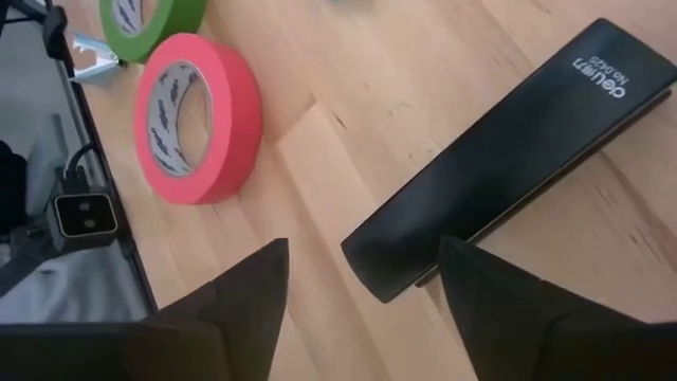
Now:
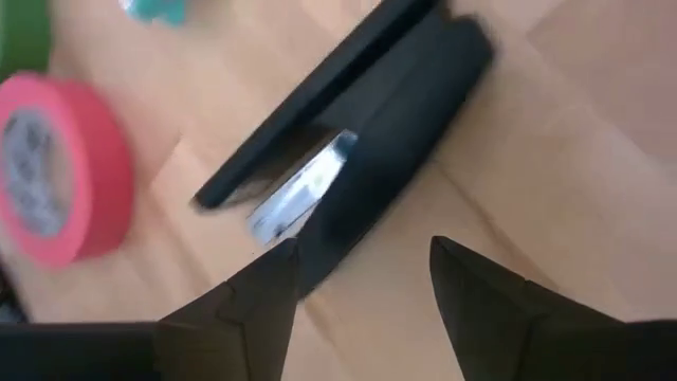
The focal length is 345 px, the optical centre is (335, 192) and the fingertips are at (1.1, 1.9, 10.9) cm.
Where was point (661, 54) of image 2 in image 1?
out of view
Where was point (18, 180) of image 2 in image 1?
[158, 124]
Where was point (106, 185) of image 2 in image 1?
[240, 137]
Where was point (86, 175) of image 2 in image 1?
[227, 124]
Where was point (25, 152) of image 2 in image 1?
[167, 102]
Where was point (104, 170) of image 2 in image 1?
[240, 124]
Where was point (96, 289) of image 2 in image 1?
[206, 235]
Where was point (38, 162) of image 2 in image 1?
[174, 112]
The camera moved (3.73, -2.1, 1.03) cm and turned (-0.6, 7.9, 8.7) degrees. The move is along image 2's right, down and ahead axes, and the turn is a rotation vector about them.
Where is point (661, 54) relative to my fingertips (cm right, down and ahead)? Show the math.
Same point in image 1: out of view, so can't triangulate
Estimated depth: about 9.9 cm
Right of the camera: about 9.5 cm
Down from the camera: about -4.0 cm
From the fingertips = (right, down, depth) - fingertips = (9.5, -4.0, 9.9) - (1.1, 1.9, 10.9) = (8.4, -5.9, -1.0) cm
Between the fingers? no
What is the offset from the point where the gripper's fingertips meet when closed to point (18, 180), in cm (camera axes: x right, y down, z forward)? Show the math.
Same point in image 1: (158, 124)
Lens distortion: small
Corrected for the turn = (158, 124) rotated by (0.6, -7.9, -8.7) degrees = (83, 148)
Parallax in x = 83 - 18 = 65 px
Pixels from centre = 83 - 335 = -252 px
Depth = (focal length * move right - pixels from centre * move ahead) / parallax = (345 * 3.73 - (-252) * 1.03) / 65 = (1286.85 - (-259.56)) / 65 = 1546.41 / 65 = 23.8 cm
Right of the camera: about -22.1 cm
Down from the camera: about -0.8 cm
From the fingertips = (right, down, depth) - fingertips = (-22.1, -0.8, 23.8) - (1.1, 1.9, 10.9) = (-23.2, -2.7, 12.9) cm
Between the fingers? no
